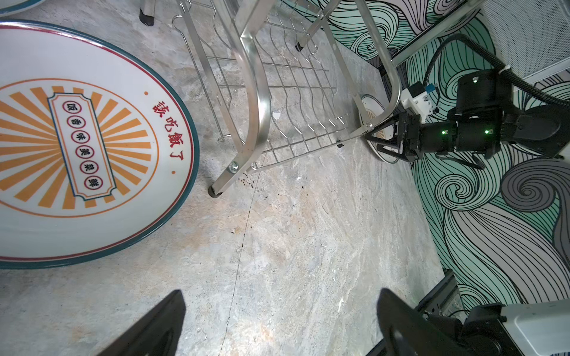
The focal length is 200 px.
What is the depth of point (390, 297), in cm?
8.5
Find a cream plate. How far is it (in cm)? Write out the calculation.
Location: (99, 149)
Endpoints: (99, 39), (99, 257)
Size in the image = 257 - 39 = 218 px
True size ≈ 19.7 cm
Depth = focal length · true size / size in the image = 200 · 19.7 / 218 = 18.1 cm
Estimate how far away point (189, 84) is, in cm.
27.1
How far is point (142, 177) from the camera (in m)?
0.20
